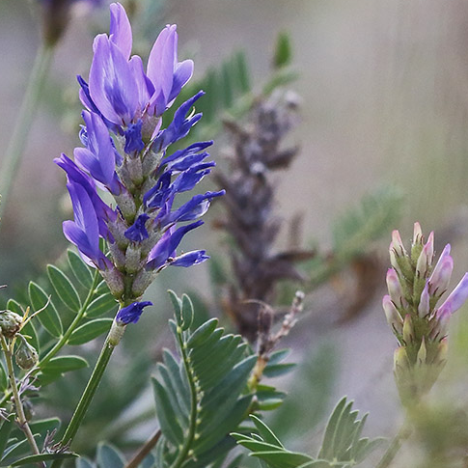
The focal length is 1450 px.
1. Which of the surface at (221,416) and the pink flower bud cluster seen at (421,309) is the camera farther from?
surface at (221,416)
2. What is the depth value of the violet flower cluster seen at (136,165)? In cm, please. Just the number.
20.7
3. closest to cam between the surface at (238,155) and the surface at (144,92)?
surface at (144,92)
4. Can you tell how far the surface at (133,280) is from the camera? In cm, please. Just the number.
20.8
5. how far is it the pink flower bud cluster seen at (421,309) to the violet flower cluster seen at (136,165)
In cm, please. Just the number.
4.5
